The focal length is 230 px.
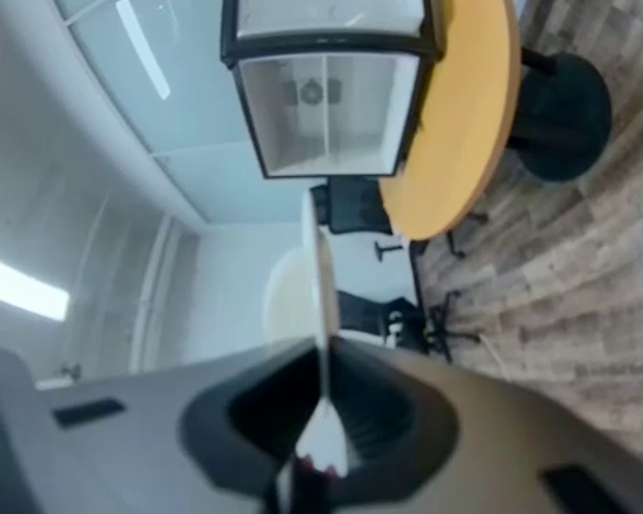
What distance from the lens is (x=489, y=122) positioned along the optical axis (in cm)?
26.7

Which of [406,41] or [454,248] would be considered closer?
[406,41]

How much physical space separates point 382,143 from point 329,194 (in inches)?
37.94

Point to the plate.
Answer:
(322,277)

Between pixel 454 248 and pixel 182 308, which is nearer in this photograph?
pixel 454 248

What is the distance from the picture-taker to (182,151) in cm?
141.2

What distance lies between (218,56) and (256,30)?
852 mm

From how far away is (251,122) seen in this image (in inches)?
20.57

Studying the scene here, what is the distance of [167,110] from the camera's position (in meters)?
1.08

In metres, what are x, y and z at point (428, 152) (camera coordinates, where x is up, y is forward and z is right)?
(0.256, 0.491, 0.269)

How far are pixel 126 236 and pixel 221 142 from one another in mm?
1912

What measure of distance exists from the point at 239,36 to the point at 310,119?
425 mm

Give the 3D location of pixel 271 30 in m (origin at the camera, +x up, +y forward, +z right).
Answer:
(0.436, 0.307, -0.101)

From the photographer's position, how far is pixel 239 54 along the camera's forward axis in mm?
337

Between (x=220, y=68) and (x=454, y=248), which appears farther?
(x=454, y=248)

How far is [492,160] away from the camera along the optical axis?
290mm

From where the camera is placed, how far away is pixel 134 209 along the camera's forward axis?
2.12 m

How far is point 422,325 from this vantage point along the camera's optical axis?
64.78 inches
